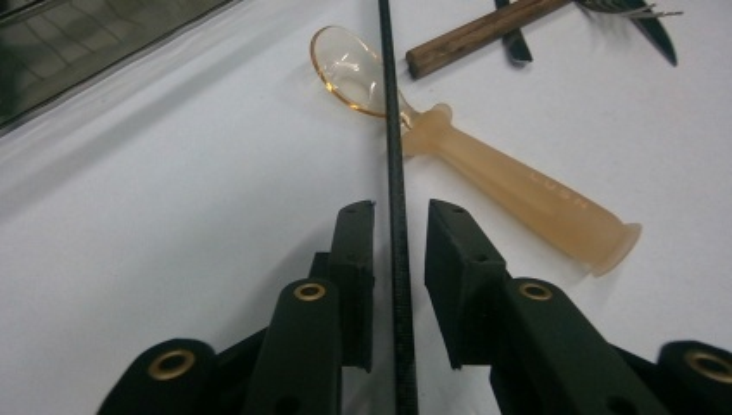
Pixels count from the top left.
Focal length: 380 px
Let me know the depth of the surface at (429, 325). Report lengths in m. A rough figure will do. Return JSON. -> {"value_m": 0.11}
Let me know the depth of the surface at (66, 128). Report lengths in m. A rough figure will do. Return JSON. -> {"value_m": 0.13}
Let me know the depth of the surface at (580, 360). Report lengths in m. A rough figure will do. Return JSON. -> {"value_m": 0.05}
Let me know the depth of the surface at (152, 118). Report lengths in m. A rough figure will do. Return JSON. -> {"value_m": 0.14}
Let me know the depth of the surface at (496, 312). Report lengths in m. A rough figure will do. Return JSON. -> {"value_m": 0.07}
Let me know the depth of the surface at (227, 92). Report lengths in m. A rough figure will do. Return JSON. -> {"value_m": 0.15}
